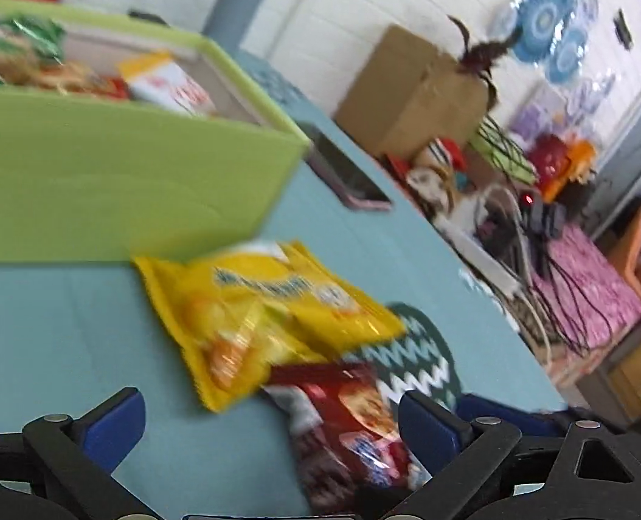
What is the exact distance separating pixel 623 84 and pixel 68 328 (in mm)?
2111

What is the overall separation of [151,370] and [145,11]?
62.9 cm

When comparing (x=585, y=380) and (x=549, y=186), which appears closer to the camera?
(x=549, y=186)

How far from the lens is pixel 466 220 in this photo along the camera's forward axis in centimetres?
78.2

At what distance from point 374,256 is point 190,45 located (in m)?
0.227

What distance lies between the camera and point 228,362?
183 millimetres

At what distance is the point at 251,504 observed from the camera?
6.50 inches

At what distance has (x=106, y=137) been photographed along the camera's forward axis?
0.542 feet

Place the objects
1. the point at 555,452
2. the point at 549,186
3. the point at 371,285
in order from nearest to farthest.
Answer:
the point at 555,452 < the point at 371,285 < the point at 549,186

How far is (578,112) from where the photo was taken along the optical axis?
147.6cm

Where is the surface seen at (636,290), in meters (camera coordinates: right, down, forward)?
(1.850, 0.144, 2.169)

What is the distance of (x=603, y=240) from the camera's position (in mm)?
2612

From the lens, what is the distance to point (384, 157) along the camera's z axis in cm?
89.0

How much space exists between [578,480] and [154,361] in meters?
0.177

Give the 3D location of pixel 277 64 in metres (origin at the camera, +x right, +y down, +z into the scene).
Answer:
(-0.075, -0.368, 0.795)

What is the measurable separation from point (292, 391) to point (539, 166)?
1571mm

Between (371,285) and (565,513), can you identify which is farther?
(371,285)

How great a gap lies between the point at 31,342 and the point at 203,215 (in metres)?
0.106

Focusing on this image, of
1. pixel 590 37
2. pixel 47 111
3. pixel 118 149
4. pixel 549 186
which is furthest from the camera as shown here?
pixel 549 186

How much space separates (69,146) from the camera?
159mm

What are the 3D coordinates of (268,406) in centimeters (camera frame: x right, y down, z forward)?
(-2.4, 7.0, 20.8)

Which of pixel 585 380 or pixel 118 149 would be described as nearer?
pixel 118 149

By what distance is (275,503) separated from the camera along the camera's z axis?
0.560 feet
